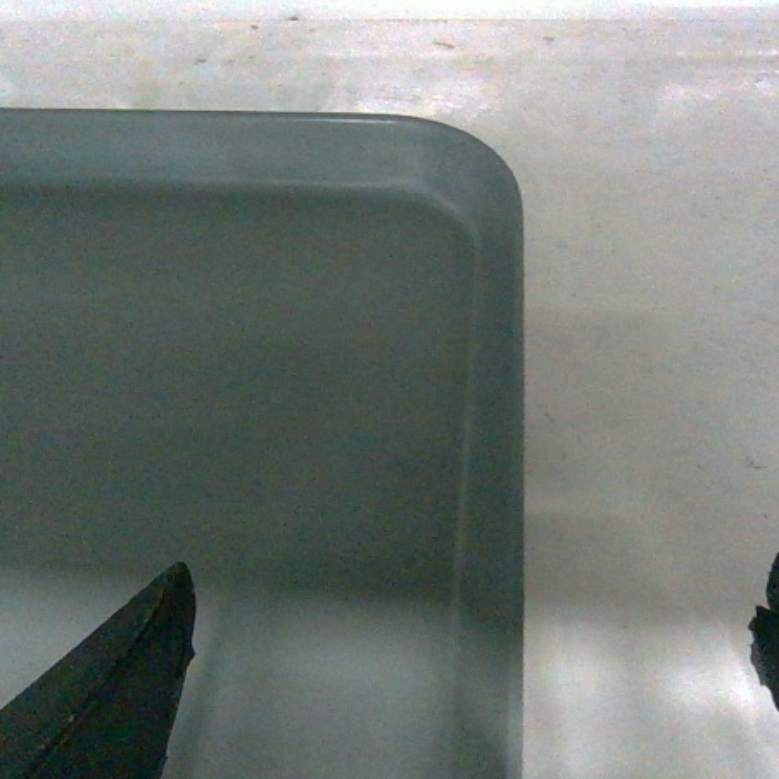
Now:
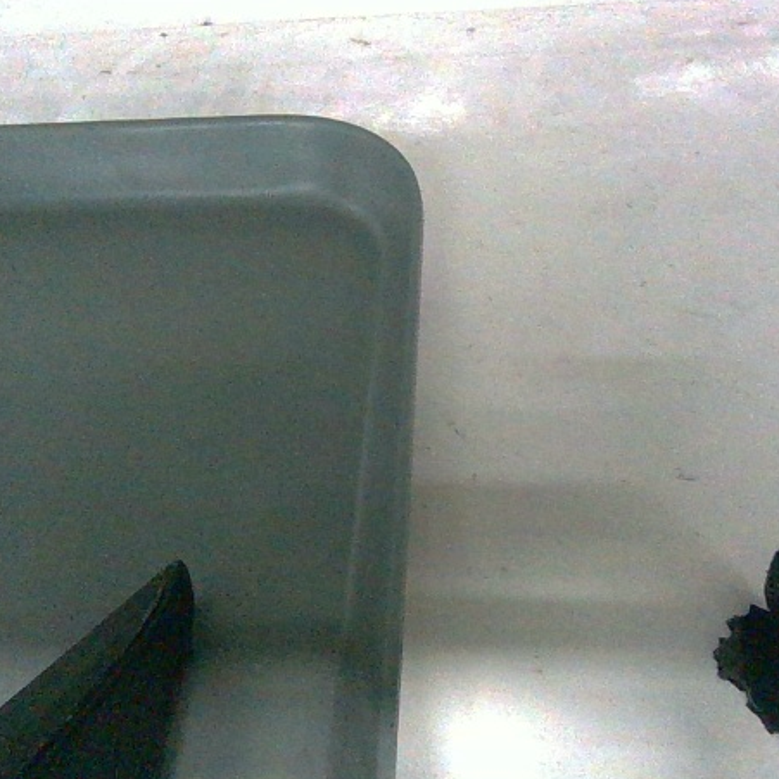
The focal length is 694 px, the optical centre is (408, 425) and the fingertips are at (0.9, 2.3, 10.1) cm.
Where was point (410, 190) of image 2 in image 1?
[511, 193]
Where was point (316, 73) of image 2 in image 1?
[402, 72]
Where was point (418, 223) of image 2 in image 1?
[519, 225]
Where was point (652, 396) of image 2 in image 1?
[724, 392]
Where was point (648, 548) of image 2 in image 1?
[720, 527]
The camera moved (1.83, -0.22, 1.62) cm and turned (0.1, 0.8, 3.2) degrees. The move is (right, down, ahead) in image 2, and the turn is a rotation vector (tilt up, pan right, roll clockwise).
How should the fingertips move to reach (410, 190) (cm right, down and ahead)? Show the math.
Match in image 1: (511, 193)
Lens distortion: small
With the camera's turn undone = (511, 193) rotated by (-0.1, -0.8, -3.2) degrees = (488, 190)
Disparity in x = 488 − 410 = 78 px
Pixels from centre = 488 − 408 = 80 px
Depth = (focal length × move right − pixels from centre × move ahead) ÷ disparity = (694 × 1.83 − 80 × 1.62) ÷ 78 = (1270.02 − 129.6) ÷ 78 = 1140.42 ÷ 78 = 14.6 cm
Right of the camera = (x − centre x) × depth ÷ focal length = (410 − 408) × 14.6 ÷ 694 = 0.0 cm
Down from the camera = (y − centre y) × depth ÷ focal length = (190 − 425) × 14.6 ÷ 694 = -4.9 cm
Offset = (right, down, depth) − fingertips = (0.0, -4.9, 14.6) − (0.9, 2.3, 10.1) = (-0.9, -7.2, 4.5) cm
Would closing now pinch that exact spot? no
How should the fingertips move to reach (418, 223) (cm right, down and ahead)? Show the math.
Match in image 1: (519, 225)
Lens distortion: small
With the camera's turn undone = (519, 225) rotated by (-0.1, -0.8, -3.2) degrees = (498, 221)
Disparity in x = 498 − 418 = 80 px
Pixels from centre = 498 − 408 = 90 px
Depth = (focal length × move right − pixels from centre × move ahead) ÷ disparity = (694 × 1.83 − 90 × 1.62) ÷ 80 = (1270.02 − 145.8) ÷ 80 = 1124.22 ÷ 80 = 14.1 cm
Right of the camera = (x − centre x) × depth ÷ focal length = (418 − 408) × 14.1 ÷ 694 = 0.2 cm
Down from the camera = (y − centre y) × depth ÷ focal length = (223 − 425) × 14.1 ÷ 694 = -4.1 cm
Offset = (right, down, depth) − fingertips = (0.2, -4.1, 14.1) − (0.9, 2.3, 10.1) = (-0.7, -6.4, 4.0) cm
Would closing now pinch that exact spot? no
